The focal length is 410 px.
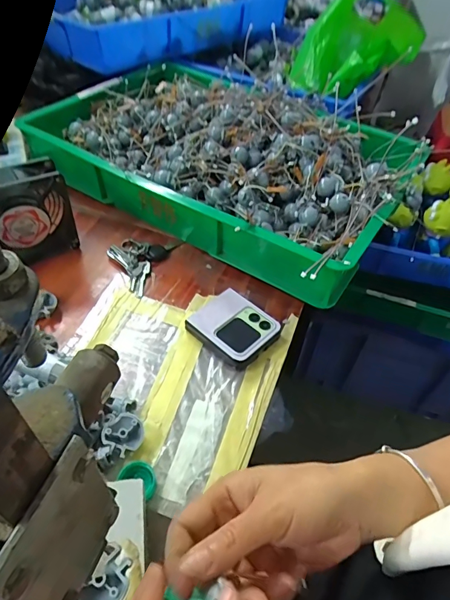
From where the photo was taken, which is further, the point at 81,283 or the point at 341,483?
the point at 81,283

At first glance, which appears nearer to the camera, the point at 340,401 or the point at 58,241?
the point at 58,241

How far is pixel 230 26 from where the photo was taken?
108.3cm

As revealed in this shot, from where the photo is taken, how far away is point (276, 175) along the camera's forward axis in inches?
22.81

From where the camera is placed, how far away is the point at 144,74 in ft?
2.572

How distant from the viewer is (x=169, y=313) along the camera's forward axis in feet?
1.624

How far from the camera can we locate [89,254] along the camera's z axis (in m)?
0.576

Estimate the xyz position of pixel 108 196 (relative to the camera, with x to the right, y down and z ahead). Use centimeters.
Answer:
(-18.3, -16.2, 63.9)

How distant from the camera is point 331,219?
54.8 cm

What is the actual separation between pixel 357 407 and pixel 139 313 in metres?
0.922

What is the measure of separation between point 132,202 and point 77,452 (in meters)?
0.510

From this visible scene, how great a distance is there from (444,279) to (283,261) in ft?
1.827

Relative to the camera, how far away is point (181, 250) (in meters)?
0.596

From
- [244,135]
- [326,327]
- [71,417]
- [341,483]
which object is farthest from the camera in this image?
[326,327]

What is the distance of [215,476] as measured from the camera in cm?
37.0

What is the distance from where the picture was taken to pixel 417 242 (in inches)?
35.40

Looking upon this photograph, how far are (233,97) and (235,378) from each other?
0.491 meters

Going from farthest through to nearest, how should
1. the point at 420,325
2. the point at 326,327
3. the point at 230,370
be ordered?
the point at 326,327
the point at 420,325
the point at 230,370

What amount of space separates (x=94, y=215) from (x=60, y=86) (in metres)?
0.467

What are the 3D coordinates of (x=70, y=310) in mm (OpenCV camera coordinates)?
(-190, 13, 501)

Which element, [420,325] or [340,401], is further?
[340,401]

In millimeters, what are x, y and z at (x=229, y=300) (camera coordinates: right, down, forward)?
(6, 0, 497)

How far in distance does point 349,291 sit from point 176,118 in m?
0.488
